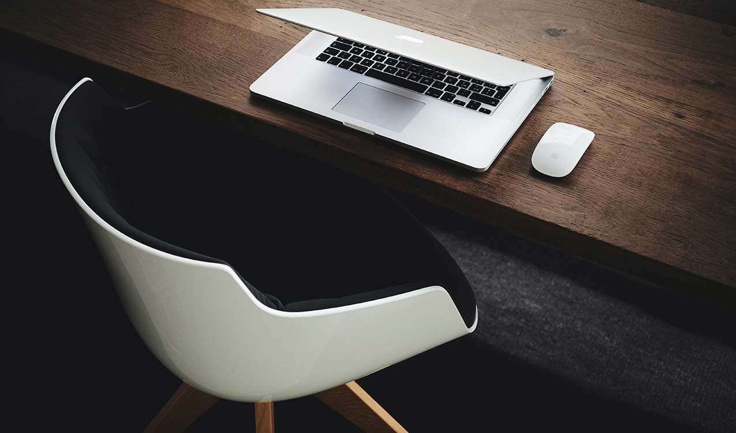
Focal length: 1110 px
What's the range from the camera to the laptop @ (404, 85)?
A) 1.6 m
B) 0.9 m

A)

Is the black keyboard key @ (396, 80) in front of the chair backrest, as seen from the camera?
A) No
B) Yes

A)

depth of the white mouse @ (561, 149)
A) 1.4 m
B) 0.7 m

A)

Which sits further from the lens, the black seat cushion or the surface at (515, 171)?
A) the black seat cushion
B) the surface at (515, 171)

A)

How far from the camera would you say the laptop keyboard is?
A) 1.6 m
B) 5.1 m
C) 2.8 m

A)

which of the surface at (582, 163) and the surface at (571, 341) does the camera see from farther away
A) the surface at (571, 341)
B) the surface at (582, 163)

A)

